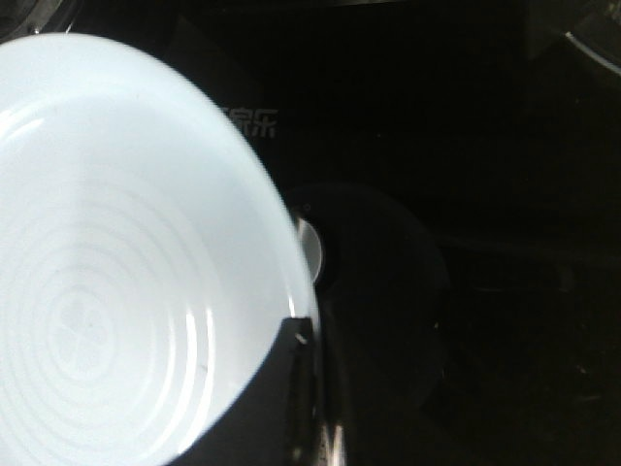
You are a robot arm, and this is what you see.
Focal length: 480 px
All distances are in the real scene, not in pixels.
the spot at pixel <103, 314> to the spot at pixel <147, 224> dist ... 30 mm
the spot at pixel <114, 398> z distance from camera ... 140 mm
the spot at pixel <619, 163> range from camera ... 183 mm
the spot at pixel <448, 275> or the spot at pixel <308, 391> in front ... the spot at pixel <308, 391>
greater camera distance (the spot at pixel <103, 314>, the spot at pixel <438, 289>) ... the spot at pixel <438, 289>
